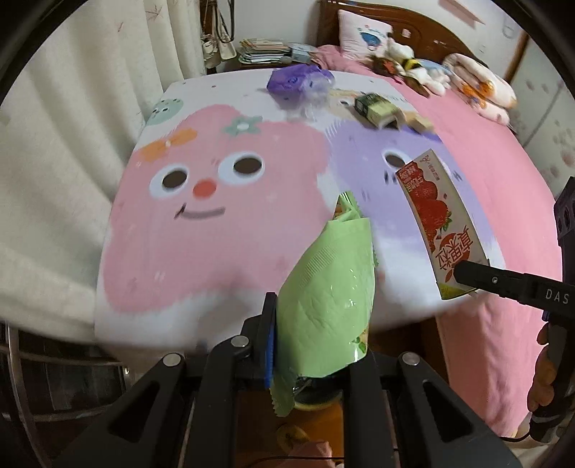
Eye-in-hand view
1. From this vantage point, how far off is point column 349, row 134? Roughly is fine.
approximately 354 millimeters
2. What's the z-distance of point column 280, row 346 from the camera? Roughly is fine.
approximately 86 millimeters
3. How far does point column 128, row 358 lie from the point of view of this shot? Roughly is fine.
approximately 197 millimeters
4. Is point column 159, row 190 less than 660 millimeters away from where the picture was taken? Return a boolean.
true
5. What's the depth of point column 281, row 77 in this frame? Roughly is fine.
approximately 371 millimeters
